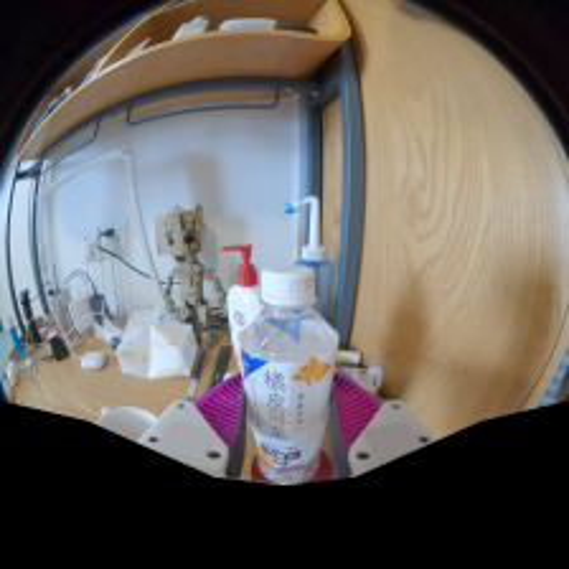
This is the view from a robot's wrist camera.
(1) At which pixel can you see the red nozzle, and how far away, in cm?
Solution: (x=245, y=273), 27 cm
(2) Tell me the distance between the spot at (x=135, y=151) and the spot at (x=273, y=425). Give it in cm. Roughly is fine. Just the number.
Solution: 56
